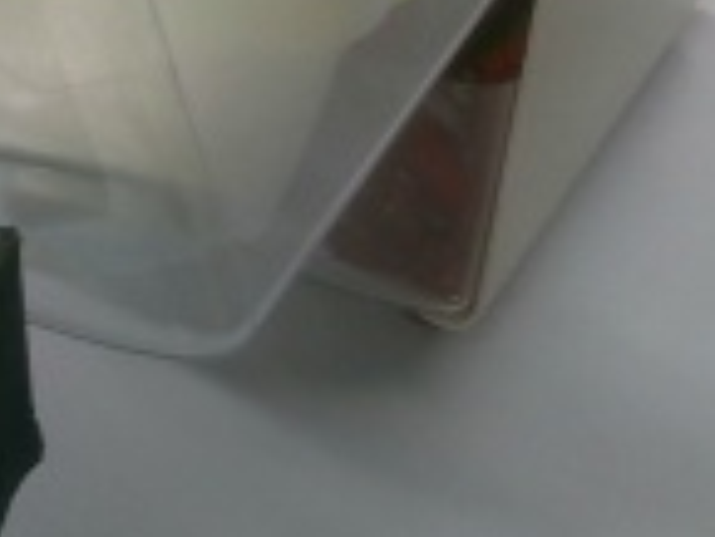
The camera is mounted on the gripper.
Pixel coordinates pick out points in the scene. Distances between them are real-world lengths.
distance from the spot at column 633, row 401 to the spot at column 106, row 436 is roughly 106 mm
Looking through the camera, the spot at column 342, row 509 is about 204 mm away.
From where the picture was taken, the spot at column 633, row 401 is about 223 mm away.
